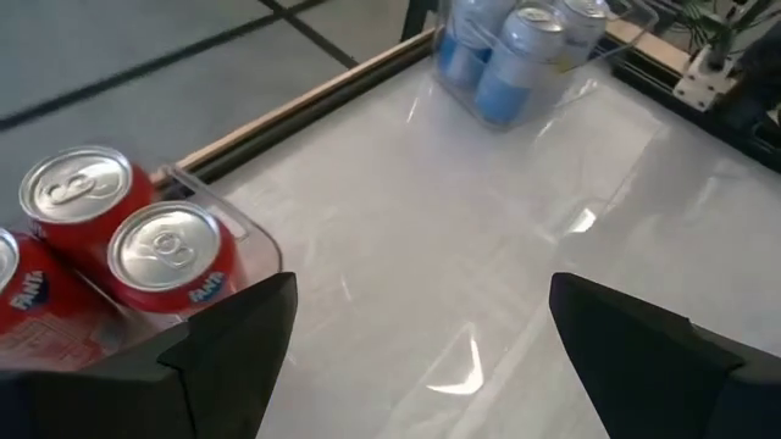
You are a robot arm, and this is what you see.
Input: Sideways and up-down adjustment to point the claw at the blue-tabbed can seen at (x=527, y=49)? Reply in plain English.
Output: You'd go 12.4cm to the right and 8.5cm up.
Input: Align with the red can seen at (x=86, y=188): left or right? Reply in plain English.
Output: Going by the photo, left.
Input: How far ahead, along the approach direction, is the blue-tabbed can seen at (x=527, y=49) from the gripper fingers? Reply in plain English.
Output: 33.6cm ahead.
Input: how far in front of the tool tip is the red can seen at (x=86, y=188), along the approach
Reply in plain English.
Output: Still 11.6cm.
